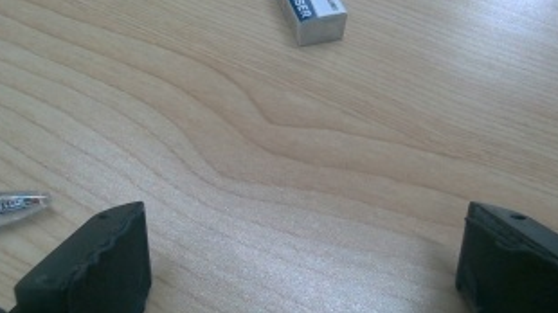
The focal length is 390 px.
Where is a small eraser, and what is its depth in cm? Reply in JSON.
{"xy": [314, 9], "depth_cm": 13.9}
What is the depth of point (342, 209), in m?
0.113
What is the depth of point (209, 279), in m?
0.103
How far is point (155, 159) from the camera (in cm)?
12.2
